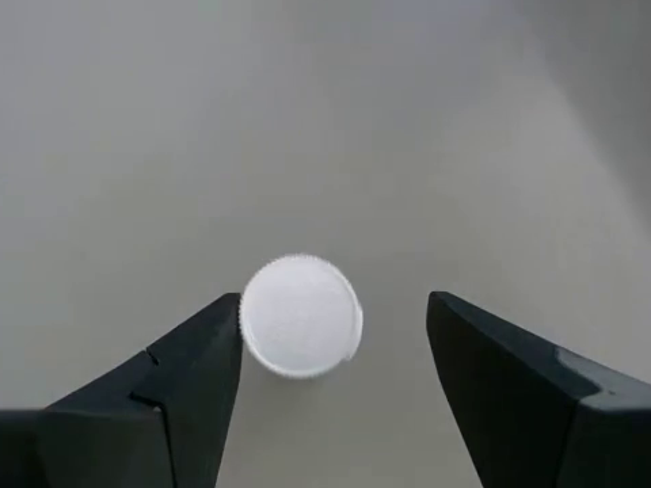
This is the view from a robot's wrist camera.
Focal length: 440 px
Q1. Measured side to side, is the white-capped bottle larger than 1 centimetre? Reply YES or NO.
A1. YES.

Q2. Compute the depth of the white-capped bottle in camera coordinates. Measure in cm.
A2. Roughly 9.6 centimetres from the viewpoint.

